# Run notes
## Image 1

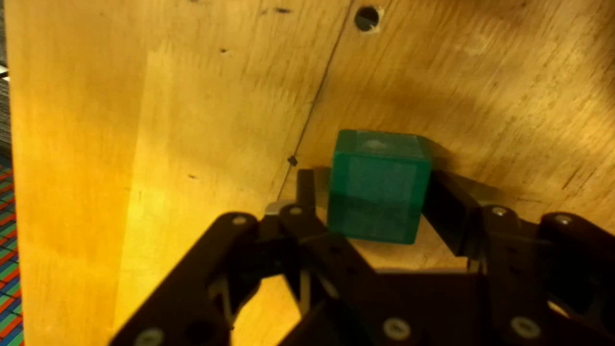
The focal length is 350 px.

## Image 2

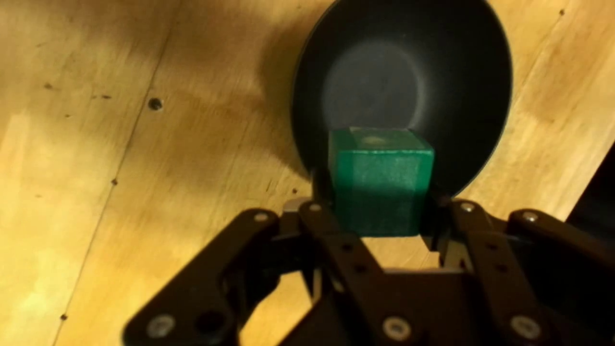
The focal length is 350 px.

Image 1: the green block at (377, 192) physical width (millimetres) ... 38
